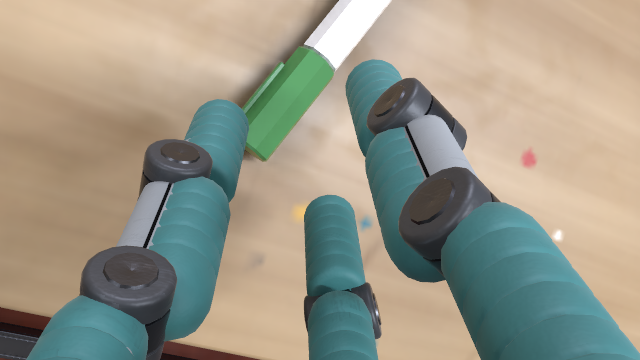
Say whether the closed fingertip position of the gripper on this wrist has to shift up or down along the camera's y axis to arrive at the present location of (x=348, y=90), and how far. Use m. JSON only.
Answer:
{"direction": "up", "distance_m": 0.020}

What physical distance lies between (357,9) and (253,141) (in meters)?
0.06

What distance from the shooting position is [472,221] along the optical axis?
8.5 centimetres

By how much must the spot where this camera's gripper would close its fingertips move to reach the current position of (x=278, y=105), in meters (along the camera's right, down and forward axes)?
(-0.012, -0.022, 0.047)

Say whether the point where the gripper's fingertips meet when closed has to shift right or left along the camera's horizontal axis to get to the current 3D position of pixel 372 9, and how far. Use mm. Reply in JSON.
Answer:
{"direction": "right", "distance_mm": 22}

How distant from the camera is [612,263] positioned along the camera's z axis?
1.012 feet

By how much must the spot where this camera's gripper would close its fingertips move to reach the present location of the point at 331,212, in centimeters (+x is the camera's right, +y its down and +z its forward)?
(0.6, 1.4, 1.1)

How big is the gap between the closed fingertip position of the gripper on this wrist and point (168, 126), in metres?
0.07

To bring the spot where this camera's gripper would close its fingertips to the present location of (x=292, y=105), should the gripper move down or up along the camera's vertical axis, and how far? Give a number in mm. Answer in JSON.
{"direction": "up", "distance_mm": 22}

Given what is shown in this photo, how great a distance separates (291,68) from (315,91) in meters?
0.01

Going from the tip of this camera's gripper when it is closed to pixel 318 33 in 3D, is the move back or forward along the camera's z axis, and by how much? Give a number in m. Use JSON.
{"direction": "forward", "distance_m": 0.054}

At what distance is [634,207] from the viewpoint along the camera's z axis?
0.31 metres

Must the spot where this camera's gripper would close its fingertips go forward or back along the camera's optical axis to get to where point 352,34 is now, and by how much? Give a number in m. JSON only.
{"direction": "forward", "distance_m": 0.055}

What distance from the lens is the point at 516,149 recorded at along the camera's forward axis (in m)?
0.28

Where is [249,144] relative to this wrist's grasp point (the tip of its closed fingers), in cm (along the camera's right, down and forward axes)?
(-2.2, -0.8, 4.5)

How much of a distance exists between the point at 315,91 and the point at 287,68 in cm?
1.3

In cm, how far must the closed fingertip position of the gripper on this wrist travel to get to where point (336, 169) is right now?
7.7

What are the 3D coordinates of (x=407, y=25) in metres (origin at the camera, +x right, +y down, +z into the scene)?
(0.035, -0.063, 0.246)

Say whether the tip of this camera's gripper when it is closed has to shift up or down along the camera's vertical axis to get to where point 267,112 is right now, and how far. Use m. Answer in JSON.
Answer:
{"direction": "up", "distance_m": 0.020}

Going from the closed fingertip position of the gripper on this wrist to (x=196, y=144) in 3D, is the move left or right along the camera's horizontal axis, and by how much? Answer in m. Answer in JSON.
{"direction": "left", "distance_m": 0.026}
